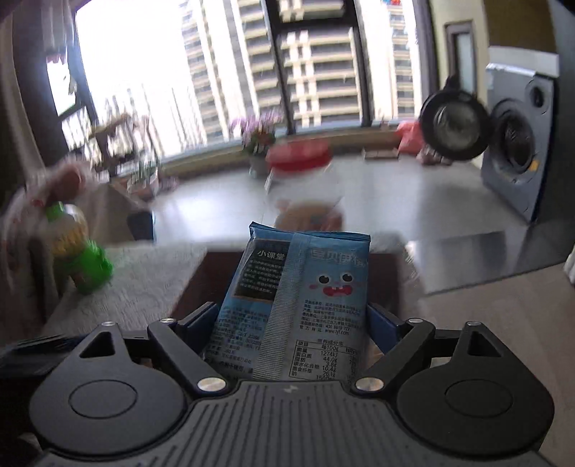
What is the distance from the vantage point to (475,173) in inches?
61.94

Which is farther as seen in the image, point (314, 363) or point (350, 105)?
point (350, 105)

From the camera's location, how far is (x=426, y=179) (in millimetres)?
1610

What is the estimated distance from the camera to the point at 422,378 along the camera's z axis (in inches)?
2.12

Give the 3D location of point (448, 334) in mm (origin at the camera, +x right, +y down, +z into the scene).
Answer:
(57, 33, 81)

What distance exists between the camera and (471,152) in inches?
53.57

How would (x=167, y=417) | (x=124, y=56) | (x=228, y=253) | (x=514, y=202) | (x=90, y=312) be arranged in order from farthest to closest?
1. (x=124, y=56)
2. (x=514, y=202)
3. (x=90, y=312)
4. (x=228, y=253)
5. (x=167, y=417)

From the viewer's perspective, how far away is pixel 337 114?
2121mm

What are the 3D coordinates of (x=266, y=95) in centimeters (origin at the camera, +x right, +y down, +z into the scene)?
(-20.0, -128.1, 207.8)

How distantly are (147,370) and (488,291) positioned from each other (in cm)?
110.0

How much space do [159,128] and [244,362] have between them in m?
2.719

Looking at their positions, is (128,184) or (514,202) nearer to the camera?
(514,202)

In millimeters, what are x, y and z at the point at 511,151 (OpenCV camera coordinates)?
(1304, -538, 1105)

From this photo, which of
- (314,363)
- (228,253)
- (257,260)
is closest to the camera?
(314,363)

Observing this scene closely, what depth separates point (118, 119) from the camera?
1.732 m

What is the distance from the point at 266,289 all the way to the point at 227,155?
2.221 meters

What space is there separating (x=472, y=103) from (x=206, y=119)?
216.2cm

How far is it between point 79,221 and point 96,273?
3.49 inches

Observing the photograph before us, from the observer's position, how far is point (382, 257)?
227 millimetres

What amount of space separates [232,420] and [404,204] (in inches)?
60.10

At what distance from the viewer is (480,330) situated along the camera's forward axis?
0.235 ft

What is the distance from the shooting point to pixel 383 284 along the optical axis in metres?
0.237

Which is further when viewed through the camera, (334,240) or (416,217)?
(416,217)
